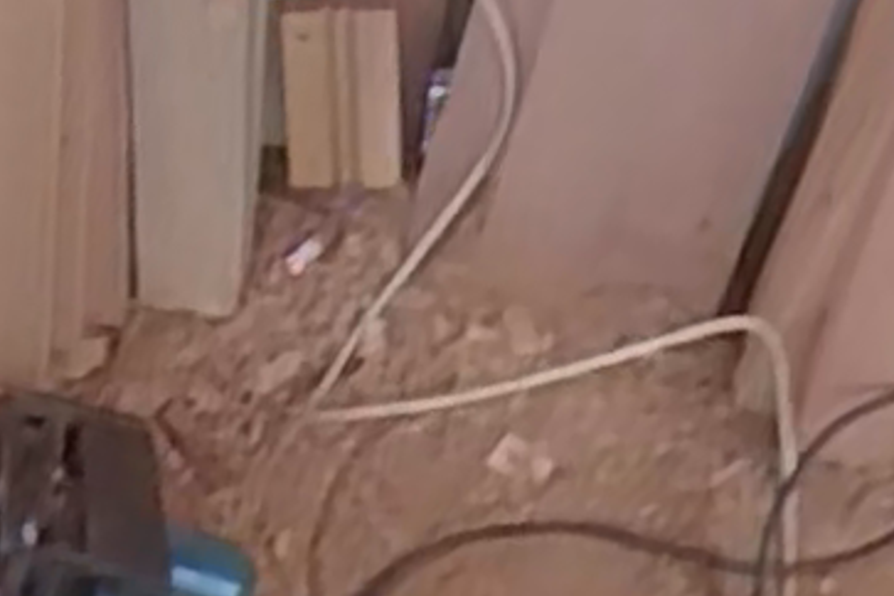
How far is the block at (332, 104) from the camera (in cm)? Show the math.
Endpoints: (336, 0), (344, 191)
Physical size ≈ 18.7 cm
Apparent size = sqrt((344 - 336)^2 + (191 - 0)^2) = 191 px
Focal length ≈ 1670 px
Distance = focal length * physical size / apparent size = 1670 * 18.7 / 191 = 163.5 cm
